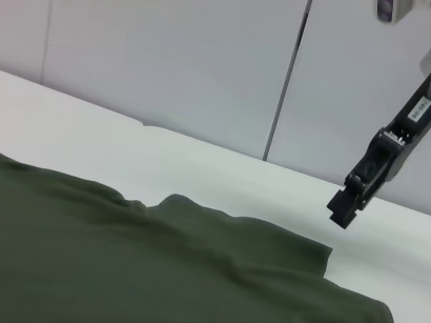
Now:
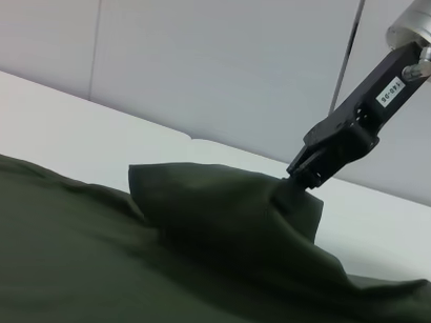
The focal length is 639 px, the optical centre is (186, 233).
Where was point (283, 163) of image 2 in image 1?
[234, 152]
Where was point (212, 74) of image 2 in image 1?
[165, 61]
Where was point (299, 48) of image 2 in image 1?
[250, 38]
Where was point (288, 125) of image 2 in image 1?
[239, 115]
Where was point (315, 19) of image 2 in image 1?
[266, 10]
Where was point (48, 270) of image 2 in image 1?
out of view
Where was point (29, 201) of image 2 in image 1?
out of view
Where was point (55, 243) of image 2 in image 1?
out of view
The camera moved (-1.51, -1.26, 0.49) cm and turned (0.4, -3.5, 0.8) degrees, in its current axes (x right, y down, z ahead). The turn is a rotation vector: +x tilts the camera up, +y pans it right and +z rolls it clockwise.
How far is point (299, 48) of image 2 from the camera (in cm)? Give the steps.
Same point in image 1: (250, 38)
Lens distortion: small
Corrected for the turn = (250, 38) rotated by (-0.4, 3.5, -0.8) degrees = (287, 40)
Shift in x = 287 - 299 = -12 px
Pixels from centre = 287 - 186 = 101 px
Depth = (focal length * move right - pixels from centre * move ahead) / shift = (639 * (-1.51) - 101 * 0.49) / (-12) = (-964.89 - 49.49) / (-12) = -1014.38 / (-12) = 84.5 cm
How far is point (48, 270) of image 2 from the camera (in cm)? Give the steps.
Same point in image 1: out of view, so can't triangulate
Estimated depth ~ 49.6 cm
